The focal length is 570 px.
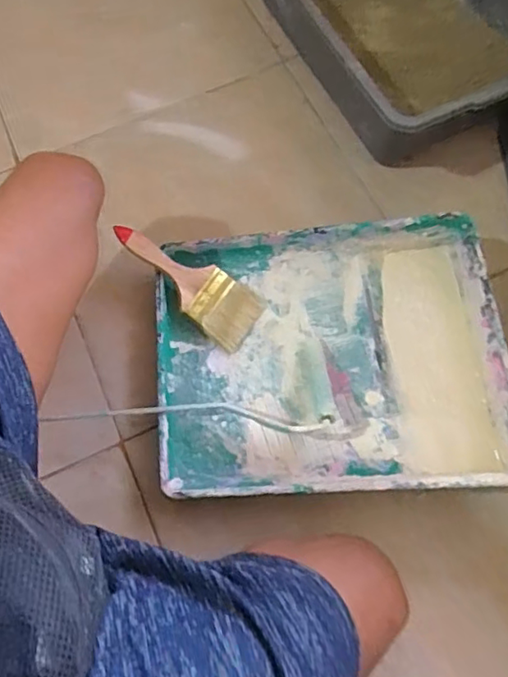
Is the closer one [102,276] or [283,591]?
[283,591]

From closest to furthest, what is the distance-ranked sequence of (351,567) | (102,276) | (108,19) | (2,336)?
(2,336)
(351,567)
(102,276)
(108,19)

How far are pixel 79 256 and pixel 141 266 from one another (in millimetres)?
176

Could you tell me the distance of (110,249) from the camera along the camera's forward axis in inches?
26.50

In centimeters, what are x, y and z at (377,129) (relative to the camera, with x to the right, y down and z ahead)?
(15.3, -26.5, 70.8)

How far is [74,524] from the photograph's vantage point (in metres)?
0.389

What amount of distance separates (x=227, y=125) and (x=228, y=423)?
39.6 centimetres

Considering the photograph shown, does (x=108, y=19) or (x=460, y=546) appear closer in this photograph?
(x=460, y=546)

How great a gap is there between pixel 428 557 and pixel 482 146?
0.493m

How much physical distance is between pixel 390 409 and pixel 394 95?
0.412 meters

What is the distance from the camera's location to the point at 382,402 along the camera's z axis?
0.622 metres

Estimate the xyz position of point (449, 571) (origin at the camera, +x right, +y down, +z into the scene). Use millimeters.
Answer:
(191, 227, 628)

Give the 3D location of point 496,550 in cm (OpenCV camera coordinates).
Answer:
(23.7, 20.4, 62.6)

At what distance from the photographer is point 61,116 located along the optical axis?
0.718 metres

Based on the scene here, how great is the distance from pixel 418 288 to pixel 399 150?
18.6 centimetres

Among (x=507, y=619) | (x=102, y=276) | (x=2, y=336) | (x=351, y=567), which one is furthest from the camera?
(x=102, y=276)

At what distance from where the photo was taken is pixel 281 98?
74.5 cm

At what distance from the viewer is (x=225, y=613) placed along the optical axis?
1.450ft

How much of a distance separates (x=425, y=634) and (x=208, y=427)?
282 millimetres

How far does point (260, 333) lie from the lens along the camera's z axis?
25.20 inches

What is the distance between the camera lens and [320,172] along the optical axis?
0.701 metres

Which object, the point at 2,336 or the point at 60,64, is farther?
the point at 60,64

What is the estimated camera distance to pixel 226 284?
0.633 m
